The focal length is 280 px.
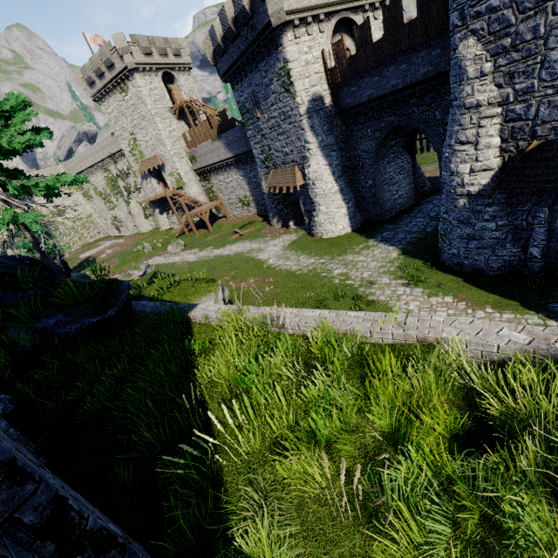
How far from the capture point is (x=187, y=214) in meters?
36.6

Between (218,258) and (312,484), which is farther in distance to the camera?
(218,258)

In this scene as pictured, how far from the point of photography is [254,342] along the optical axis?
5.30 metres

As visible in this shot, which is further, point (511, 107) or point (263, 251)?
point (263, 251)

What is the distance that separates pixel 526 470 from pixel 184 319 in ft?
22.8

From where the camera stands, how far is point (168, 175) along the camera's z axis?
1575 inches

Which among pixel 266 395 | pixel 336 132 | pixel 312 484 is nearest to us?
pixel 312 484

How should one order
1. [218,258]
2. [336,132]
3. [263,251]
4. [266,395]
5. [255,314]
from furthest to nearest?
[218,258] → [263,251] → [336,132] → [255,314] → [266,395]

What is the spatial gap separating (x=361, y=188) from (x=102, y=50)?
3508 centimetres

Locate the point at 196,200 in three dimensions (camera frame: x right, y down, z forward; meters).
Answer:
(-11.58, -11.09, 39.22)

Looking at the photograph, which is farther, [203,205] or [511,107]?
[203,205]

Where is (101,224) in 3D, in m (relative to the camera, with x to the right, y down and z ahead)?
(-39.31, -12.07, 61.81)

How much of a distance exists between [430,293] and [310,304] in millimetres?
5783

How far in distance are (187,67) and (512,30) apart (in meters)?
42.5

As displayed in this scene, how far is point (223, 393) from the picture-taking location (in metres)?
4.66

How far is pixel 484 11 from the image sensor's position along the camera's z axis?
30.7ft

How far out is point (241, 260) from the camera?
81.4 ft

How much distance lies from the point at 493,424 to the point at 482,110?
12184 mm

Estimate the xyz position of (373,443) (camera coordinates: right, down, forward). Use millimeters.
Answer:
(1097, 1906, 3236)

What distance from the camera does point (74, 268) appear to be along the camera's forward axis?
148 feet

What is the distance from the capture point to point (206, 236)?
35.9 metres

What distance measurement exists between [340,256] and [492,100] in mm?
10793

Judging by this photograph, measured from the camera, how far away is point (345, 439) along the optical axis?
11.1 feet
